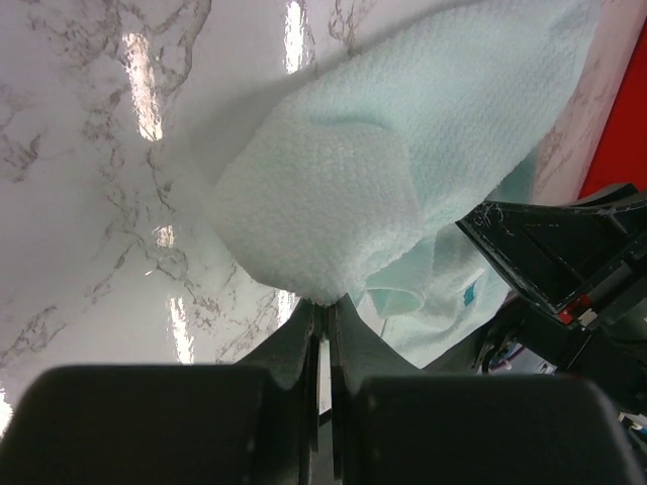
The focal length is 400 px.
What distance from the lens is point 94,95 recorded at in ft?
0.369

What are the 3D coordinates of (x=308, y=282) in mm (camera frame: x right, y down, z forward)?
(-7, 12, 126)

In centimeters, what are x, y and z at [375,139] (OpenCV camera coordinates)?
(1.8, -4.1, 15.6)

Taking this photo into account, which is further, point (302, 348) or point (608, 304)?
point (608, 304)

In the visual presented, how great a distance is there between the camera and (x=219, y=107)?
0.451 ft

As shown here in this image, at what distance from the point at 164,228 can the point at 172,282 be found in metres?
0.025

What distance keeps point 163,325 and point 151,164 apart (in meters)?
0.070

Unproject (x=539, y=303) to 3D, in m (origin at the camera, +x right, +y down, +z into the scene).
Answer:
(0.131, 0.037, 0.245)

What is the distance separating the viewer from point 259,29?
0.134m

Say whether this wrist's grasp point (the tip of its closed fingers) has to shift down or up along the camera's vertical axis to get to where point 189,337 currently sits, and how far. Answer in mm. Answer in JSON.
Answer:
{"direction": "down", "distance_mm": 23}

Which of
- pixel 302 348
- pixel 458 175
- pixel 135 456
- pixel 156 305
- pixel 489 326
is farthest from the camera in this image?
pixel 489 326

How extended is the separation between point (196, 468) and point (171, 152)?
4.85 inches

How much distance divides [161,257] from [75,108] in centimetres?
5.9

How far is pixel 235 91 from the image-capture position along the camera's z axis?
0.454ft

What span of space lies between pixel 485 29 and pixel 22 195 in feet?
0.673

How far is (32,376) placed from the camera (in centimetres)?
13.8

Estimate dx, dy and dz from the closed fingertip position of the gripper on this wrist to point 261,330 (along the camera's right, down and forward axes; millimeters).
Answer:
(-34, 26, 57)

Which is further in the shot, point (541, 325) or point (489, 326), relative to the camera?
point (541, 325)

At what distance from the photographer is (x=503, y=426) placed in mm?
31

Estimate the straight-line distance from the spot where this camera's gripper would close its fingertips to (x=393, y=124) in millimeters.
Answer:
89

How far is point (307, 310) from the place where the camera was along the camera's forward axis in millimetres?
116

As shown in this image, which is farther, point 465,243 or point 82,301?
point 465,243

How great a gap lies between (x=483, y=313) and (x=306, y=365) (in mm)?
351

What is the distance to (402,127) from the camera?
191 millimetres

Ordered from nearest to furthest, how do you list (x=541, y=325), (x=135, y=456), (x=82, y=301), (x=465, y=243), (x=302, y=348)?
(x=135, y=456), (x=302, y=348), (x=82, y=301), (x=465, y=243), (x=541, y=325)

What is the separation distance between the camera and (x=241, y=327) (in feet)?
0.641

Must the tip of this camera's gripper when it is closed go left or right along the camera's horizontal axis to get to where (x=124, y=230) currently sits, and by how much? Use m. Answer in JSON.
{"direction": "left", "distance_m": 0.069}
